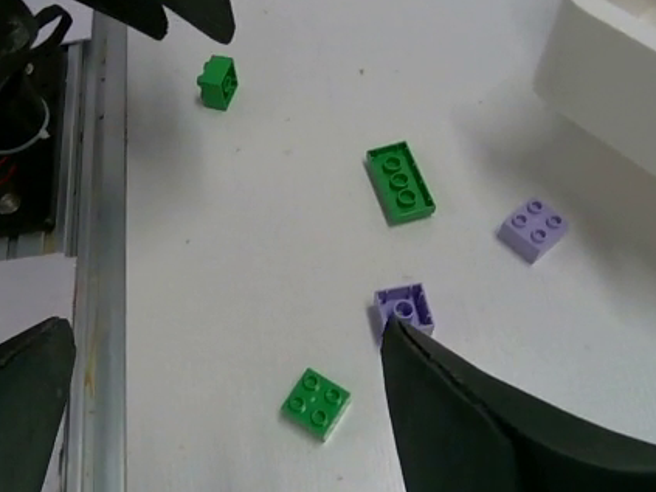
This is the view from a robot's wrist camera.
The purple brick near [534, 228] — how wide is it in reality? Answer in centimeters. Best guess: 3.7 centimeters.
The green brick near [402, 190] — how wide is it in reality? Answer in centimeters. Best guess: 3.5 centimeters.
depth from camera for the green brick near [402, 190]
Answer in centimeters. It's about 44.8 centimeters away.
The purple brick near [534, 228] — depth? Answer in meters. 0.411 meters or so.
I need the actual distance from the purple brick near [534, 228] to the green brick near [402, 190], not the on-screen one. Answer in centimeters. I'd say 9.4 centimeters.
